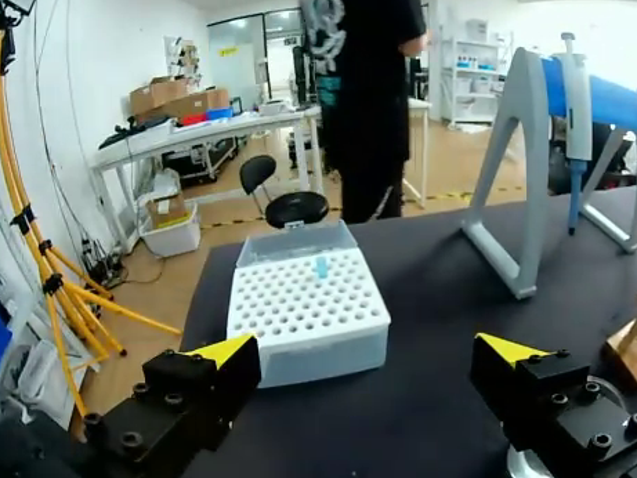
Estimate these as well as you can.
the tip box near (310, 315) camera depth:
0.23 meters.
camera depth of point (166, 285):
1.61 meters.
measured depth of point (517, 318):
0.26 meters.
range to point (563, 156):
1.10 meters.
closest between point (216, 354) and point (523, 24):
Point (216, 354).
